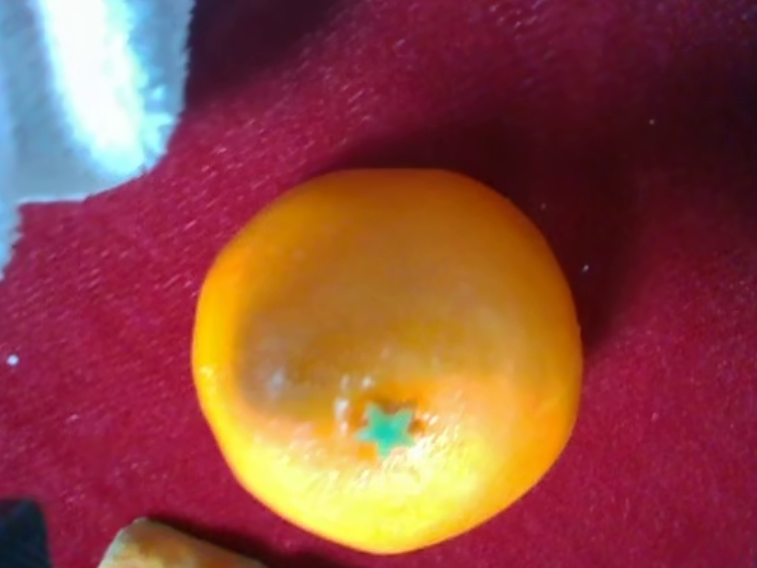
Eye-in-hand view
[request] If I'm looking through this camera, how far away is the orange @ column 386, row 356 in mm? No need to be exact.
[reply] 156 mm
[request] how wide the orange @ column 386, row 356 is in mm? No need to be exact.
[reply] 72 mm
